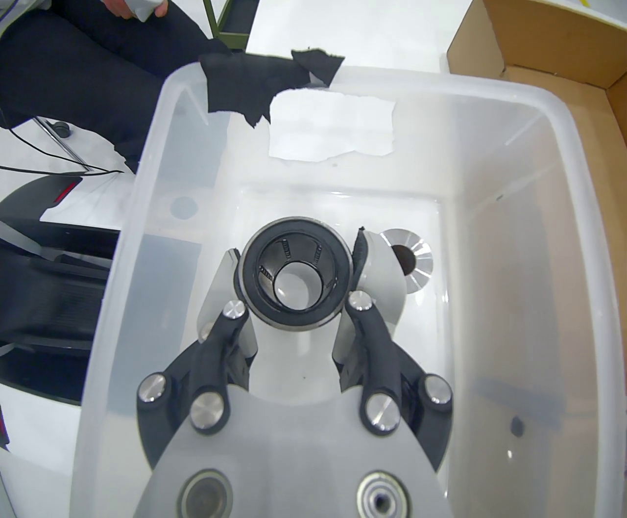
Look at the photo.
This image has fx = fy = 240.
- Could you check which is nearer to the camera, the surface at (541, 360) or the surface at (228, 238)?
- the surface at (541, 360)
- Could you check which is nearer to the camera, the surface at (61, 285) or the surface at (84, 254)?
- the surface at (61, 285)
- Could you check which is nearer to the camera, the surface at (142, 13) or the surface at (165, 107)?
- the surface at (165, 107)
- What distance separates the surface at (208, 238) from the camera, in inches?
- 7.0 inches
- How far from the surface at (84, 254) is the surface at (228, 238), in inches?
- 22.9 inches
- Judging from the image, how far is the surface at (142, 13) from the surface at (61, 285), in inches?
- 19.9 inches
